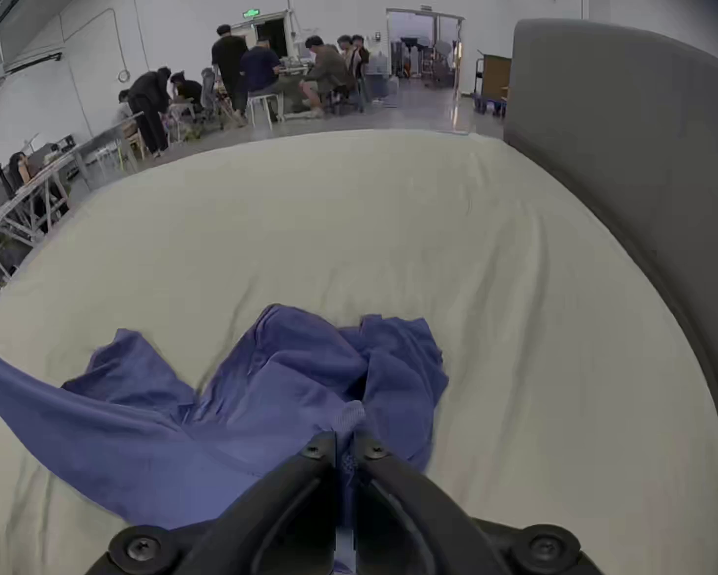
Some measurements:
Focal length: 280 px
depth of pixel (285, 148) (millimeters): 814
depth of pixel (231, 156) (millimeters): 831
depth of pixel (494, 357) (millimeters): 273
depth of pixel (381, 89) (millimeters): 4452
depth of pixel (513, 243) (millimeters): 419
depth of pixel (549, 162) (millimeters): 672
